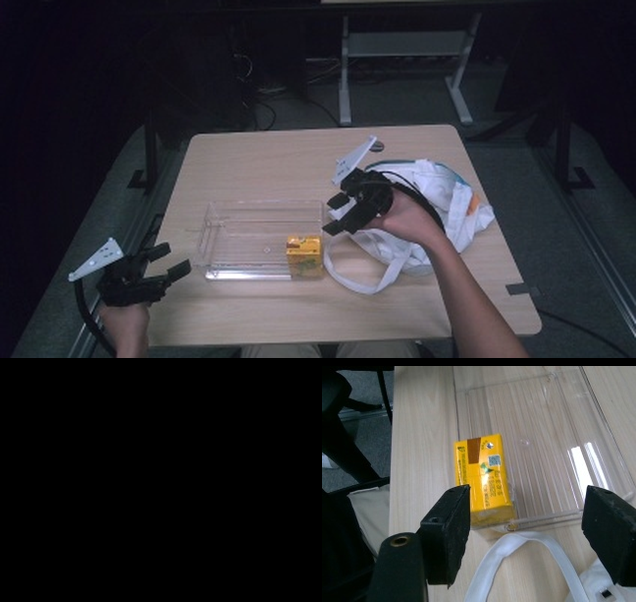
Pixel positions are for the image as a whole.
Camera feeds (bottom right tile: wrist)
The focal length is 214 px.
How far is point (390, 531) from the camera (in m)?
0.272
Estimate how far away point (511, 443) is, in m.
0.309
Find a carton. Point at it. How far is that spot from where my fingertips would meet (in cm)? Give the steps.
Where the fingertips would meet: at (523, 496), depth ≈ 11.2 cm
Carton: at (486, 478), depth ≈ 16.1 cm
Forward = object depth - fingertip depth = 16.1 - 11.2 = 4.9 cm
Right of the fingertips ≈ -2.4 cm
Down from the fingertips ≈ -1.1 cm
Distance = √(forward² + right² + down²) = √(4.9² + (-2.4)² + (-1.1)²) = 5.6 cm
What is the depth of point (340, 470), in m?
1.064
